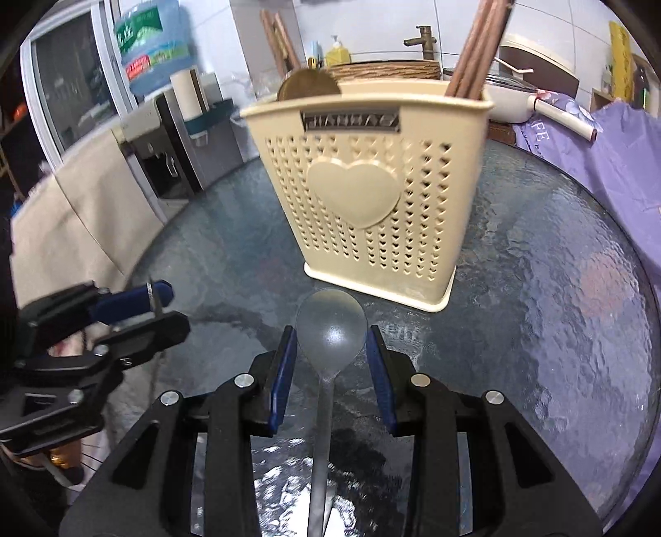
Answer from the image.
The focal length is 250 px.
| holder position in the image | column 372, row 198 |
